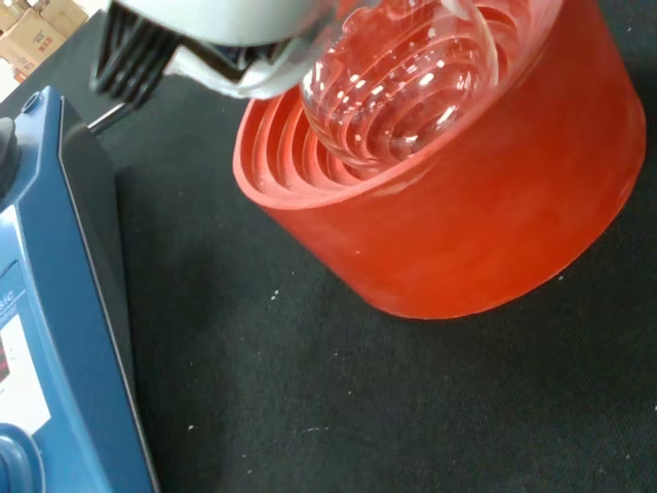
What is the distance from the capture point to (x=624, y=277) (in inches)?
5.30

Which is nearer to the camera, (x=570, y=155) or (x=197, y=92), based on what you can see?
(x=570, y=155)

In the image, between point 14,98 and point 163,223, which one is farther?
point 14,98

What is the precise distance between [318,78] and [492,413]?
88 mm

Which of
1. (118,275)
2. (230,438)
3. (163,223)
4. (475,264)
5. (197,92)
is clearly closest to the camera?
(475,264)

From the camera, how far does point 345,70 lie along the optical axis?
152 mm

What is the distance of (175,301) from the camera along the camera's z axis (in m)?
0.241

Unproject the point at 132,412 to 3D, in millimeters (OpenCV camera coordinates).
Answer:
(-57, 48, 183)

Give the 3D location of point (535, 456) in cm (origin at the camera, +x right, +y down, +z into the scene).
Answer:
(4.0, 4.1, 12.4)

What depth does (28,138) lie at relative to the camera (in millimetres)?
295

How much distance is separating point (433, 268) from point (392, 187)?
0.089 feet

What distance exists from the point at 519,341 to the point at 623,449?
32 millimetres

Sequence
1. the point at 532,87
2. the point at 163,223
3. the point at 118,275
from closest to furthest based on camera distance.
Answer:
the point at 532,87 → the point at 118,275 → the point at 163,223

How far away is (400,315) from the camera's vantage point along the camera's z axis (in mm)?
166

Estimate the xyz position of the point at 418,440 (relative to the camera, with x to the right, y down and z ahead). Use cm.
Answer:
(2.0, 4.4, 14.2)

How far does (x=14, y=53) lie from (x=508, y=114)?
16.025 feet

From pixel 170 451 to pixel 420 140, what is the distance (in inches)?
4.70

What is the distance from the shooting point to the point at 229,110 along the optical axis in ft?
1.037

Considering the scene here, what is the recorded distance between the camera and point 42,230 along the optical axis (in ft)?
0.723

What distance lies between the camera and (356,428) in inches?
6.09

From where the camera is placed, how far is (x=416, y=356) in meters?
0.156

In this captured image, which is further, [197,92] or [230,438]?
[197,92]
